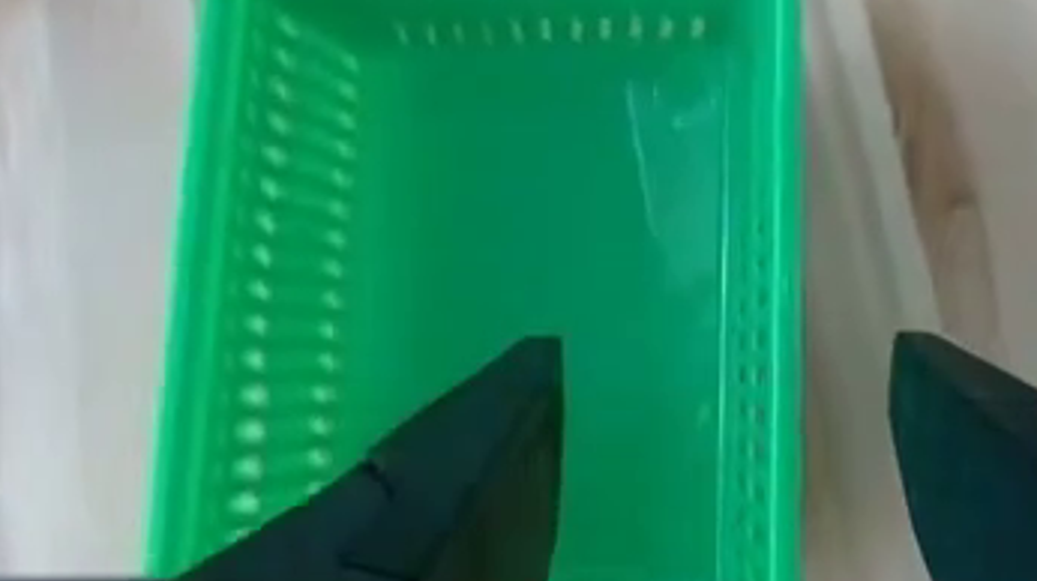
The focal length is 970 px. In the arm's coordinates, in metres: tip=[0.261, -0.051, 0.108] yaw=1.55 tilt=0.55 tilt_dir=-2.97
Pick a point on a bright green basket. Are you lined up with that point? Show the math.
Bright green basket: at (481, 238)
Spot straight below the gripper: (753, 392)
Error right in the image ≈ -0.067 m
Error up in the image ≈ 0.039 m
Image right, in the arm's axes = (cos(yaw), sin(yaw)) = (cos(1.55), sin(1.55)) = (0.021, 1.000)
Image up, in the arm's axes = (-sin(yaw), cos(yaw)) = (-1.000, 0.021)
Move = error right × image right + error up × image up = -0.067 × (0.021, 1.000) + 0.039 × (-1.000, 0.021) = (-0.040, -0.066) m
Target = tip + move = (0.261, -0.051) + (-0.040, -0.066) = (0.221, -0.117) m
Distance to move = √((-0.040)² + (-0.066)²) = 0.077 m
Lined up (within 0.02 m)? 0.077 ≥ 0.02, so no
